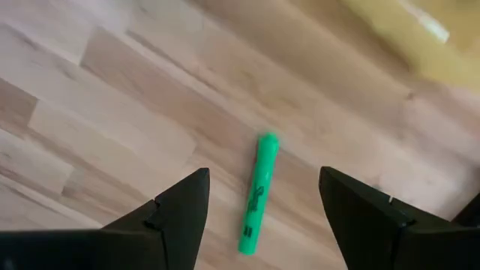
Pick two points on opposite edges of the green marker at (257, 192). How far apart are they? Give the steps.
True size ≈ 1.8 cm
Opposite edges: (249, 191), (268, 195)
Size in the image = √((268 - 249)² + (195 - 191)²) = 19 px
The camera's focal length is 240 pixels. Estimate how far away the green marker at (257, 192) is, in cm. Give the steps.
Distance from the camera = focal length · true size / size in the image = 240 · 1.8 / 19 = 22.7 cm
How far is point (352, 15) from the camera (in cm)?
19.4
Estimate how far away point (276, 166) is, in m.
0.229
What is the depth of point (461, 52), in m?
0.196
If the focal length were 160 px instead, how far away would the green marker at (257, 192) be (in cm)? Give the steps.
Distance from the camera = focal length · true size / size in the image = 160 · 1.8 / 19 = 15.2 cm
